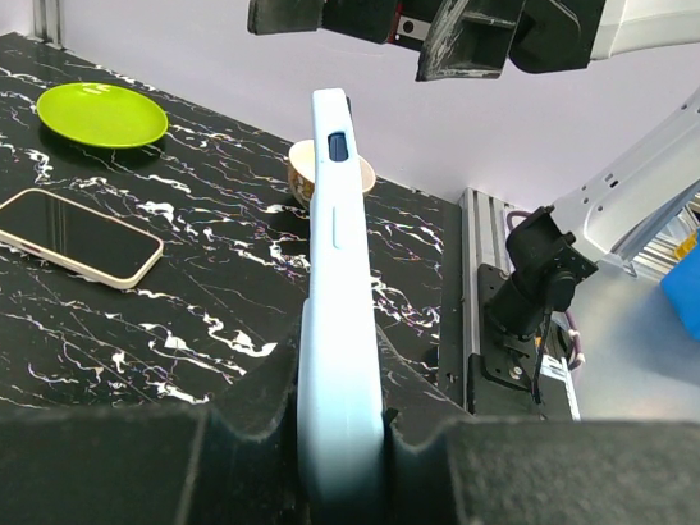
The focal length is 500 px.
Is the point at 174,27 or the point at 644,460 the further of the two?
the point at 174,27

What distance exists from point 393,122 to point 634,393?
522 mm

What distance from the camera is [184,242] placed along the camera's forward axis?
54.1cm

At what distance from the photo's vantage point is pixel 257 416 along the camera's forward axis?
77mm

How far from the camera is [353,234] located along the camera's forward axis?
0.108 metres

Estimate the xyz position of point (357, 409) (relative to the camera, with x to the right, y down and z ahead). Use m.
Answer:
(0.001, 0.022, 0.075)

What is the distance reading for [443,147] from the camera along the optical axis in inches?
32.71

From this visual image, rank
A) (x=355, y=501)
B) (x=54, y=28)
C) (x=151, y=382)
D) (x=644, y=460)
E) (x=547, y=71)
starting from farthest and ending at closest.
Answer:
1. (x=54, y=28)
2. (x=151, y=382)
3. (x=547, y=71)
4. (x=355, y=501)
5. (x=644, y=460)

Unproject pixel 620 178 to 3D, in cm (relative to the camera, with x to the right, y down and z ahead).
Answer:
(26.0, -8.1, 47.9)

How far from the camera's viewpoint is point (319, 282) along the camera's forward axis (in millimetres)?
97

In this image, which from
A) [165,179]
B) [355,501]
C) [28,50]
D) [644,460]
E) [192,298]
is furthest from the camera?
[28,50]

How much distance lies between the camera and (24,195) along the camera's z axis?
0.498 meters

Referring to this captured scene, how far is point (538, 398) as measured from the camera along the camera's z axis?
1.764ft

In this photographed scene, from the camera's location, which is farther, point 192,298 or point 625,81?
point 625,81

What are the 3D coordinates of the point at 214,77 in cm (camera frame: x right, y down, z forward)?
(-22.0, -30.0, 80.9)

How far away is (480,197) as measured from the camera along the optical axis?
2.804ft

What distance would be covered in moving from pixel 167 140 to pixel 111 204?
159 millimetres

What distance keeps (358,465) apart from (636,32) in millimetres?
394

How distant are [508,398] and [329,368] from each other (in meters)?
0.494

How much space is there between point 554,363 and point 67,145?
0.641m

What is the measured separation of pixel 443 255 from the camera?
704mm

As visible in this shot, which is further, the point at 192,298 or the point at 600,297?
the point at 600,297

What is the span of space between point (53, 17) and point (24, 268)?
53.9 cm
